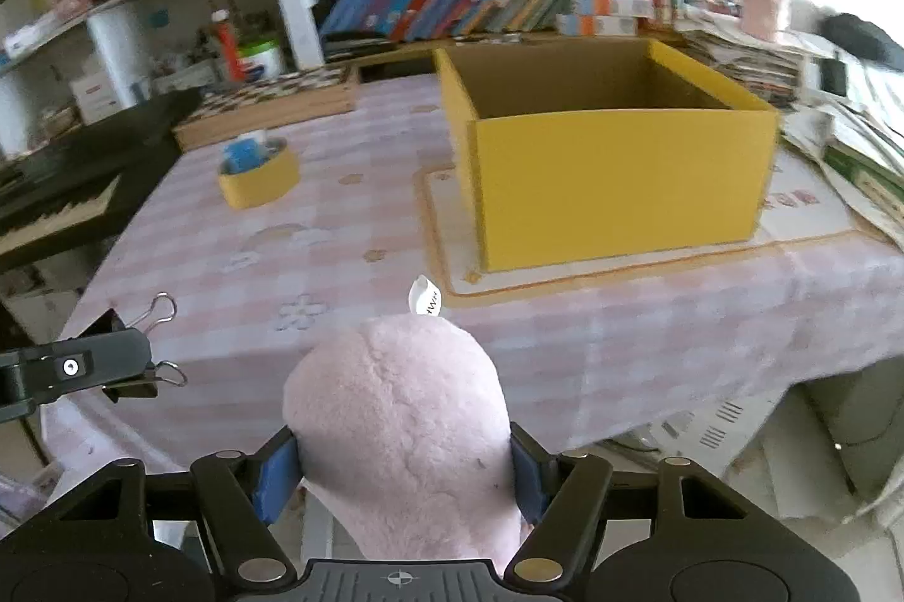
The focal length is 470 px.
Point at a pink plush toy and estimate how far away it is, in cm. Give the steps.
Pixel: (401, 419)
Edges: (303, 469), (510, 434)
Apparent size = sqrt((510 - 303)^2 + (469 - 434)^2) = 210 px
Real size: about 5.4 cm
Depth = focal length * real size / apparent size = 470 * 5.4 / 210 = 12.1 cm
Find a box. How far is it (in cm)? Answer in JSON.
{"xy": [616, 180], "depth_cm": 27.7}
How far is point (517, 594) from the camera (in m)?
0.05
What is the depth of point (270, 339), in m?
0.32
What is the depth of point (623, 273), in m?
0.31
